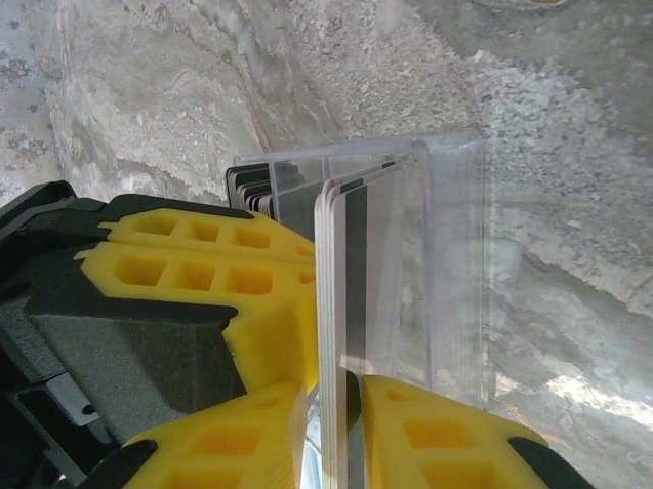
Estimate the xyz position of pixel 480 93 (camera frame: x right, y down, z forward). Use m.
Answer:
(0.048, -0.047, 0.125)

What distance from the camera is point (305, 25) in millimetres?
173

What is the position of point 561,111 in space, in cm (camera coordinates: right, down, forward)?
(6.5, -3.7, 11.0)

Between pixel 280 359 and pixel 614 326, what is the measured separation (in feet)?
0.31

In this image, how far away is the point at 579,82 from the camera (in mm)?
105

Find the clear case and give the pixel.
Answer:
(450, 265)

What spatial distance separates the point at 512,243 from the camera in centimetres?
12.8

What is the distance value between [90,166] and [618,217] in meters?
0.53

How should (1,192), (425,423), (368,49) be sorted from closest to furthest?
1. (425,423)
2. (368,49)
3. (1,192)

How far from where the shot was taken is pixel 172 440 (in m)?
0.07

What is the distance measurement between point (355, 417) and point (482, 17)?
118 millimetres

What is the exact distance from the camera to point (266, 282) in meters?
0.10

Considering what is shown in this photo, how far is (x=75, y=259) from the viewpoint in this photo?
0.09 meters

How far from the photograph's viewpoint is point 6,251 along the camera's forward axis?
90mm

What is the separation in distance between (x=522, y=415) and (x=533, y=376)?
17 millimetres

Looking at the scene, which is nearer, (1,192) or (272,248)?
(272,248)

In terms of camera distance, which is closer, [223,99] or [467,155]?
[467,155]

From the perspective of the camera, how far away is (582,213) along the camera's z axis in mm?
111
